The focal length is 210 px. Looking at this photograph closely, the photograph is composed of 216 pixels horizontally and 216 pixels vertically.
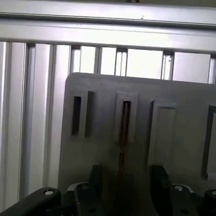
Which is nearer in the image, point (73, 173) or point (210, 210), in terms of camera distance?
point (210, 210)

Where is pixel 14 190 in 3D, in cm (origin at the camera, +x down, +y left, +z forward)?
(7.4, 8.4, 18.6)

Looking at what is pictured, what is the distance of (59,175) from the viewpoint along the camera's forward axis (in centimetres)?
17.4

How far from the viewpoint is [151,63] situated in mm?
174

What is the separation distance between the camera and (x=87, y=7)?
0.174 m

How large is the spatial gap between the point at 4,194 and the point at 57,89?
0.107m

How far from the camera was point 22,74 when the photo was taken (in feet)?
0.595

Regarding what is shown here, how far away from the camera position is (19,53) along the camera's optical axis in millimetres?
181

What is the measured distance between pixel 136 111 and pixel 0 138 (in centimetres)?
12.3

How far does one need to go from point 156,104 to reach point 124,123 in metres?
0.029

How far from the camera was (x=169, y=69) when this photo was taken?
17.5 cm

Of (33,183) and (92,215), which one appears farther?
(33,183)

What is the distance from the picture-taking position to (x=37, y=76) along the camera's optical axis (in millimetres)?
180

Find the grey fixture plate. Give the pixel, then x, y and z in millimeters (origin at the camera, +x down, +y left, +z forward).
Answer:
(188, 92), at (-12, -64, 164)

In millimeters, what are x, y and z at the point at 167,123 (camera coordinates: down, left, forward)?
(12, -47, 162)

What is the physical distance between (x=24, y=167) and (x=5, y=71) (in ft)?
0.285

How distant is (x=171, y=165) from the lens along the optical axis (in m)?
0.168

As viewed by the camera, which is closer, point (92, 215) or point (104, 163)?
point (92, 215)
